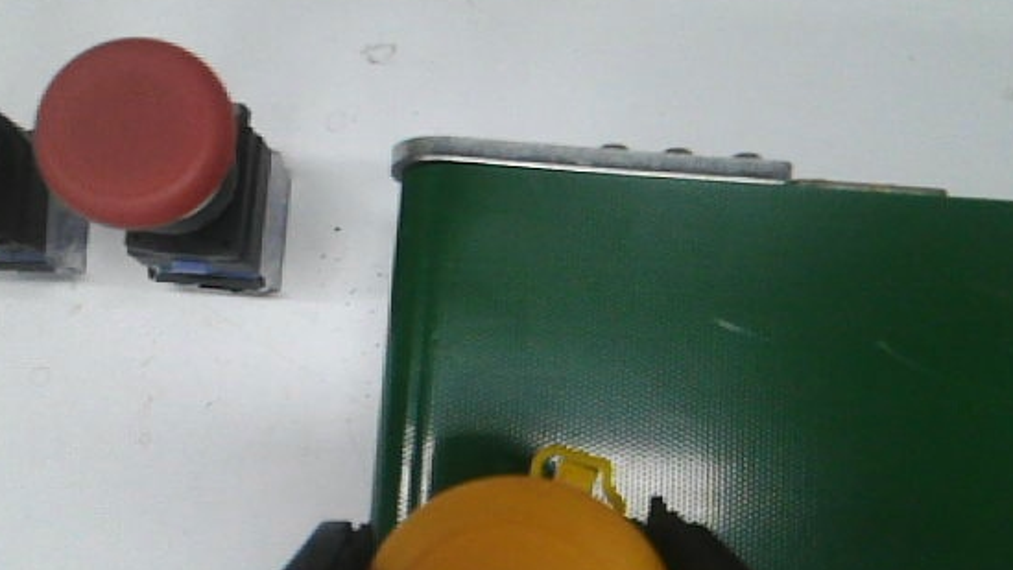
**What gripper opening do I need for the red button at (135, 124)? Roughly is fine.**
4 cm

**How far is the red button at (135, 124) from me, looking through this camera? Roughly is fine.**
18 cm

